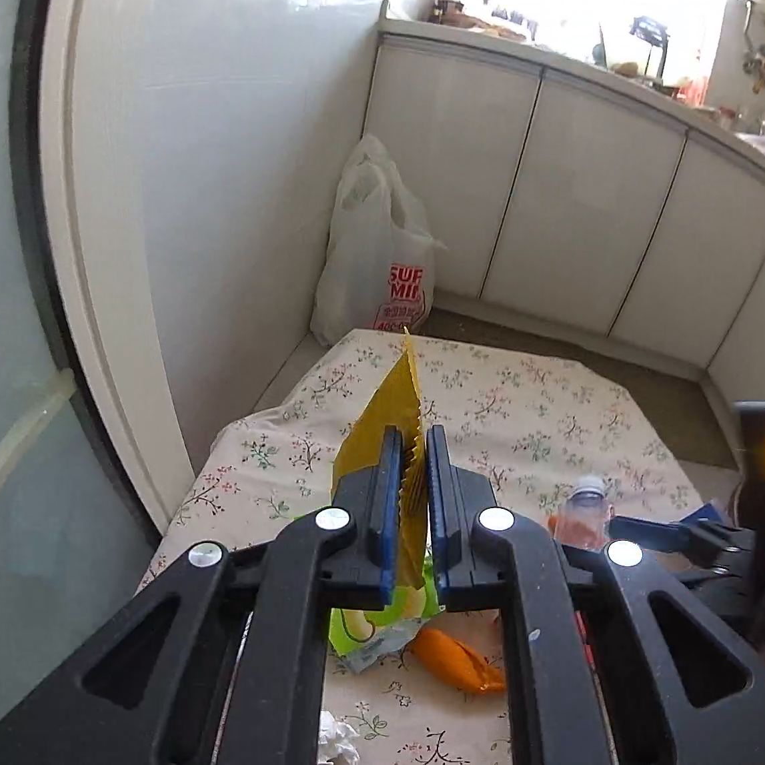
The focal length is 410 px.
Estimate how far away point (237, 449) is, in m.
0.393
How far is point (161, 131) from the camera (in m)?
0.322
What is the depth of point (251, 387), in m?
0.739
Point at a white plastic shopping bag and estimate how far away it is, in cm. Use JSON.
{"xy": [375, 281], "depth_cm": 91.9}
